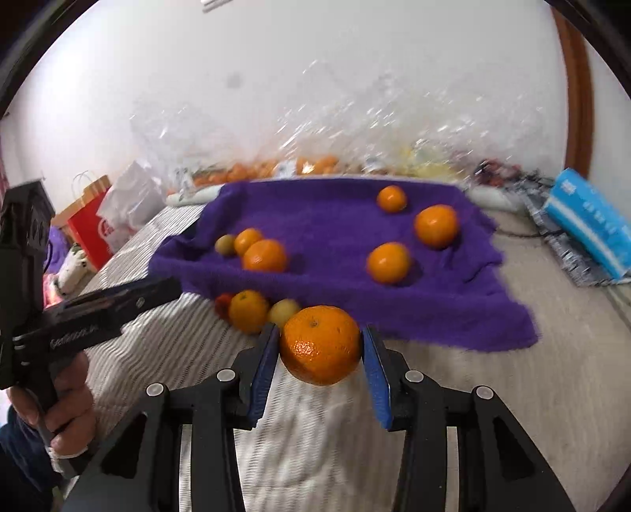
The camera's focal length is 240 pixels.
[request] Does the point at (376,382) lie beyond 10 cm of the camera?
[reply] No
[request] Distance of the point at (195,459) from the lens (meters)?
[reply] About 0.039 m
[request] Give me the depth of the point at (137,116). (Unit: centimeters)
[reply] About 29.0 cm
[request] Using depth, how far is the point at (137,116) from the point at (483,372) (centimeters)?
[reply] About 60.1 cm
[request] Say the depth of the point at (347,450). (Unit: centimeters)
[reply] About 10.8 cm
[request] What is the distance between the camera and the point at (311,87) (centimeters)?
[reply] About 36.2 cm
